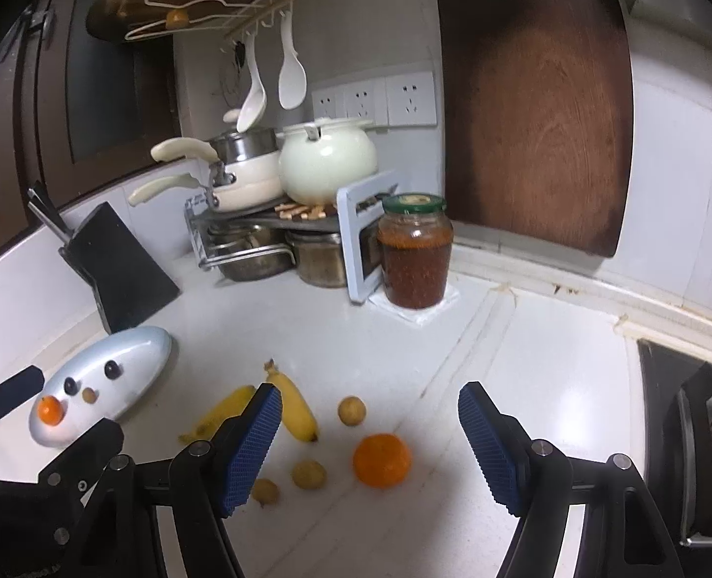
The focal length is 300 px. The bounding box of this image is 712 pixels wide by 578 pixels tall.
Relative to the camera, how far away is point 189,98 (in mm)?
503

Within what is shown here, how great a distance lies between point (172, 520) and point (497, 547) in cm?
27.0

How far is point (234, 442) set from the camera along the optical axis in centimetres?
7.6

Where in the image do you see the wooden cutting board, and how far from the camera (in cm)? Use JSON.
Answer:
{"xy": [537, 115], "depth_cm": 29.1}

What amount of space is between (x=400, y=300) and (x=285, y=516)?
305 mm

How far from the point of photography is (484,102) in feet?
1.071

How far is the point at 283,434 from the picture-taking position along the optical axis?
261 mm

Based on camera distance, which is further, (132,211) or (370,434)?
(132,211)

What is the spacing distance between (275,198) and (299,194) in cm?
9.3

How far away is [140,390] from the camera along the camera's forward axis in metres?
0.310

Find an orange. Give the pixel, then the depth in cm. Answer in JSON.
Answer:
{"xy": [382, 460], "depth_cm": 19.6}

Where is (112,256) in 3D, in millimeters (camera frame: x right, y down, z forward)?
(-414, -61, 391)

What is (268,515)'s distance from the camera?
0.187 m

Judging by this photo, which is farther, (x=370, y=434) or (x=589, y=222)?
(x=589, y=222)

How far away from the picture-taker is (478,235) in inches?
18.15

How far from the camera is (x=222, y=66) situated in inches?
19.02

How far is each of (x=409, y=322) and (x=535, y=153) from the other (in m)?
0.287

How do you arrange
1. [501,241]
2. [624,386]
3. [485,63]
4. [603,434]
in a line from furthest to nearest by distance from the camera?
[501,241]
[485,63]
[624,386]
[603,434]

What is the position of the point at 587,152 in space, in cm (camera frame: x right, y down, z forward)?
(28.7, -17.8, 27.0)
